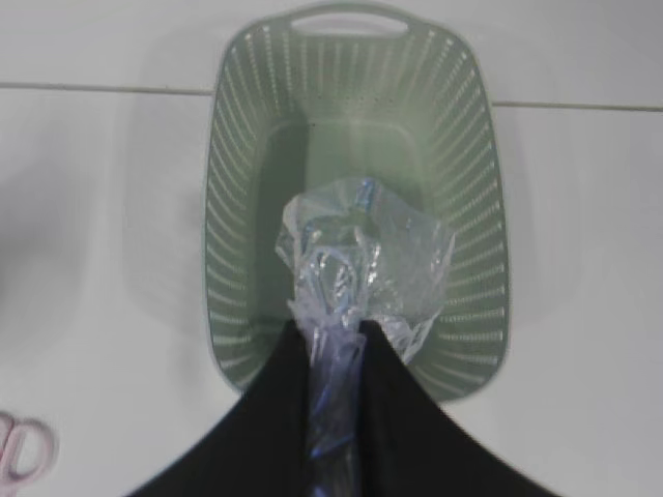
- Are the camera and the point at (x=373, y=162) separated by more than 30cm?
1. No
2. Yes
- 2.
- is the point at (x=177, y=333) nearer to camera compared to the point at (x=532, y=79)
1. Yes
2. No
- 1.
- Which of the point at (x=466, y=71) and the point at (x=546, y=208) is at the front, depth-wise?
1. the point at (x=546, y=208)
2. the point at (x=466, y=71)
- 2.
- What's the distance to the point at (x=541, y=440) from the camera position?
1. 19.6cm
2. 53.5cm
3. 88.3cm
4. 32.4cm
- 4.
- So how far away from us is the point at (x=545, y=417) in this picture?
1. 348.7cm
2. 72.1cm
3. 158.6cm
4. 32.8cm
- 4.
